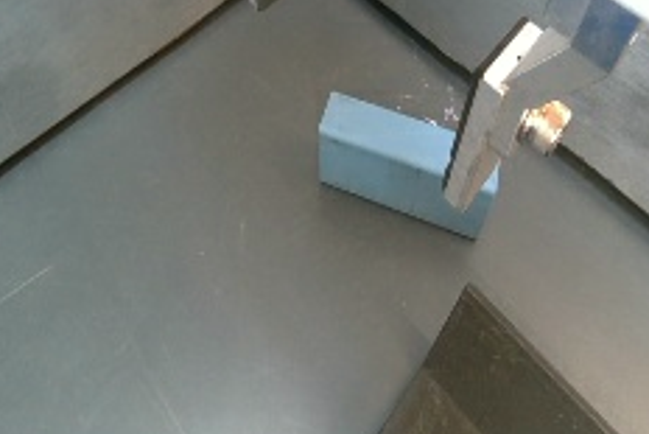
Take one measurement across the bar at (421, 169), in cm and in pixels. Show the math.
True size ≈ 9.9 cm
Opposite edges: (319, 130), (494, 197)
Apparent size = √((494 - 319)² + (197 - 130)²) = 187 px
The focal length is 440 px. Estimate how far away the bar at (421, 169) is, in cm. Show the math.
Distance = focal length · true size / apparent size = 440 · 9.9 / 187 = 23.3 cm
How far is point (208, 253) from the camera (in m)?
0.257
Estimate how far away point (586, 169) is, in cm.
28.4
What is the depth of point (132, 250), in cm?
25.8
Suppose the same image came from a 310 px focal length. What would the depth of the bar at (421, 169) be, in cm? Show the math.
Distance = focal length · true size / apparent size = 310 · 9.9 / 187 = 16.4 cm
